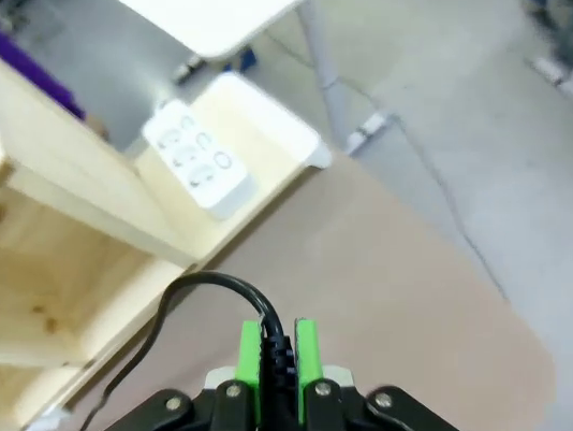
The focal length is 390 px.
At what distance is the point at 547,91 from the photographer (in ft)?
4.60

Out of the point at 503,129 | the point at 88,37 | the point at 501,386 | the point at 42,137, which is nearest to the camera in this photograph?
the point at 42,137

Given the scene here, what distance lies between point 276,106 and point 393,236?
22.5cm

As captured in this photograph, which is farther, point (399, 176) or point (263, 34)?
point (263, 34)

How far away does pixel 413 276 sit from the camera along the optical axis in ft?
1.43

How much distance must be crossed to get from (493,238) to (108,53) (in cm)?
250.9

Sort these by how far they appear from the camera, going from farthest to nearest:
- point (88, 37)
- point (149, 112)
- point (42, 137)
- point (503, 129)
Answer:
1. point (88, 37)
2. point (149, 112)
3. point (503, 129)
4. point (42, 137)

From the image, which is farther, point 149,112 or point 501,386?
point 149,112

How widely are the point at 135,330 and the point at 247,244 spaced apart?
0.18 m

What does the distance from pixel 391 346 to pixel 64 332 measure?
1.322ft

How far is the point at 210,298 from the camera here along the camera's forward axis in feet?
1.59

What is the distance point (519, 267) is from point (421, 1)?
1396mm

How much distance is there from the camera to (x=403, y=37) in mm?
1669

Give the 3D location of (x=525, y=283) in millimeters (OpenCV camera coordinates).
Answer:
(864, 229, 1200)

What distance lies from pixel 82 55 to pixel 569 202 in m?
3.04

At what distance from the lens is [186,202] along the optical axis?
48.7 cm

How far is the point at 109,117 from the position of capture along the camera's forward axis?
6.696ft

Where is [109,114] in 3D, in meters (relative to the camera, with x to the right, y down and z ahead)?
(-1.019, -0.601, 2.049)

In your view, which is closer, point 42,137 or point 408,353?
point 42,137

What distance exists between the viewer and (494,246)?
1.28m

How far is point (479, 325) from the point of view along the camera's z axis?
0.40 m

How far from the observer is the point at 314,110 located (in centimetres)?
163.7

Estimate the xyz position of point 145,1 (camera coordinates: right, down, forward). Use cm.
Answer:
(-33.2, -52.0, 79.4)
